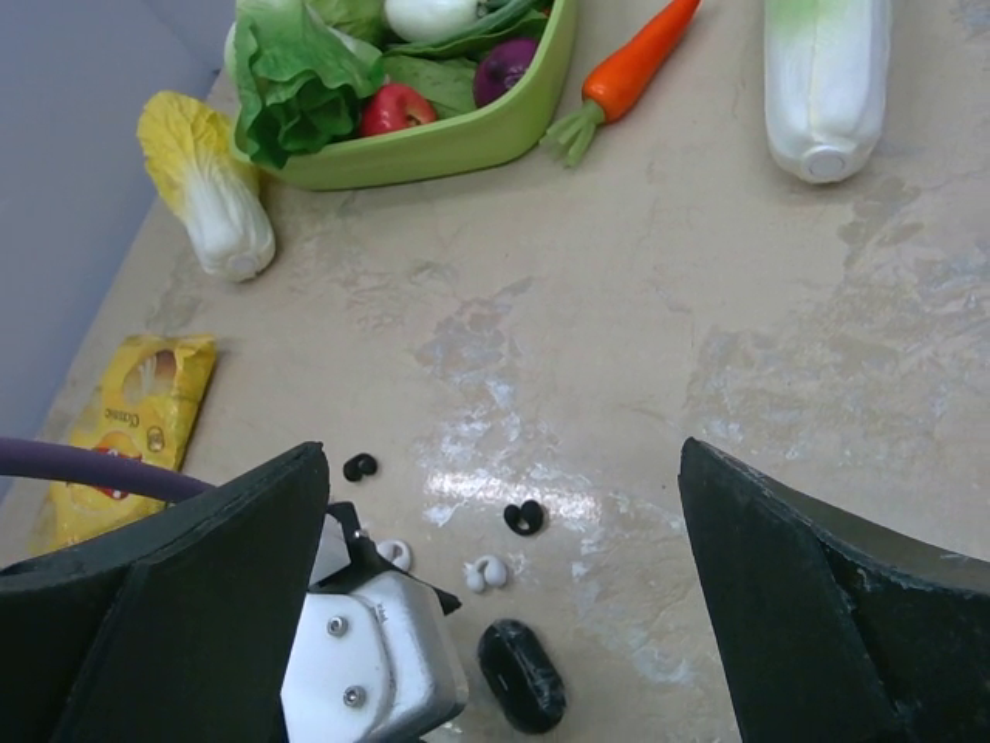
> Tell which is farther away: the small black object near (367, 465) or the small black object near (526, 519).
small black object near (367, 465)
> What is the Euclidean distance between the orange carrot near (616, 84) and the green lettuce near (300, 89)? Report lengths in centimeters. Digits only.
25.4
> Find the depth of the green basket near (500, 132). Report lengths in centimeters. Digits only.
50.2
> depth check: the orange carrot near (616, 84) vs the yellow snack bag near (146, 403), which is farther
yellow snack bag
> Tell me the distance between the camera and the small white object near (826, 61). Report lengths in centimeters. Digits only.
37.7
